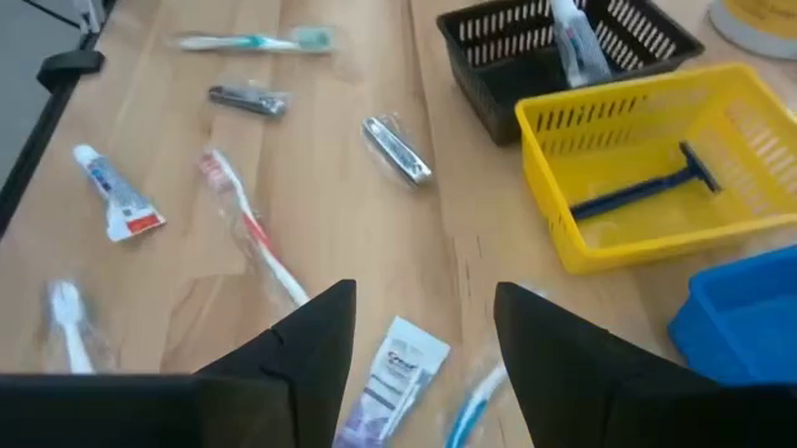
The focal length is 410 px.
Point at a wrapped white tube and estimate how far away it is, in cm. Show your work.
Pixel: (397, 365)
Opposite edges: (366, 381), (412, 405)
Apparent size = √((412 − 366)² + (405 − 381)²) = 52 px
Actual size ≈ 2.8 cm
Distance from the camera = focal length × actual size / apparent size = 410 × 2.8 / 52 = 22.1 cm
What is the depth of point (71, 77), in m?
0.40
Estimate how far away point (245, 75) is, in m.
0.38
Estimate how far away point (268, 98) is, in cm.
34.5
